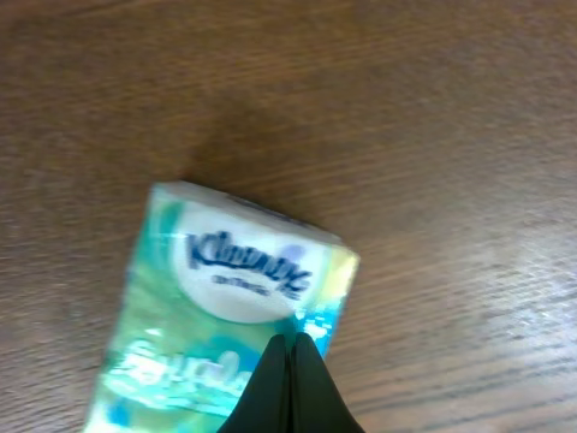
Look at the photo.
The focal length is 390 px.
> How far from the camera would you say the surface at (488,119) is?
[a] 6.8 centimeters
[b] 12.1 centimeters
[b] 12.1 centimeters
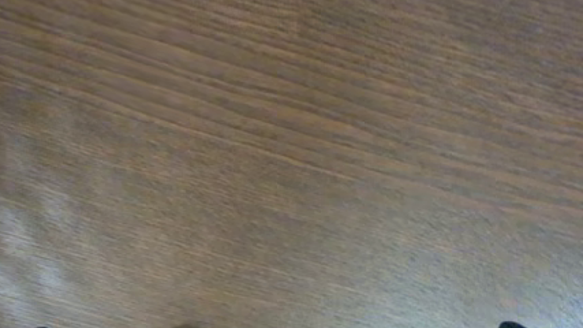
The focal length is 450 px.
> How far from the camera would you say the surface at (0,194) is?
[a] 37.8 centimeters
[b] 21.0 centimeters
[b] 21.0 centimeters
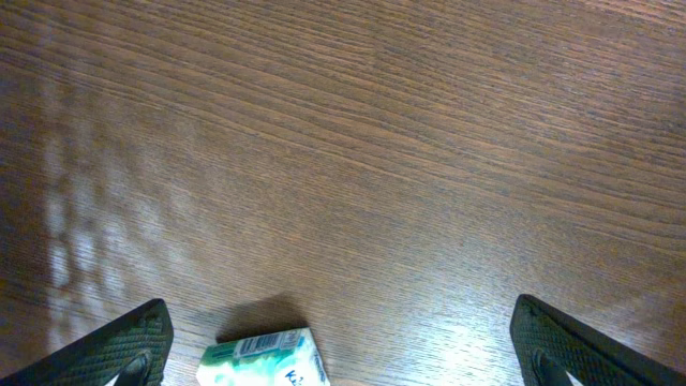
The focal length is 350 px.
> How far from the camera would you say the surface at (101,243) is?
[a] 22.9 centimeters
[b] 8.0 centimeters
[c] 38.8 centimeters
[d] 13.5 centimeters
[a] 22.9 centimeters
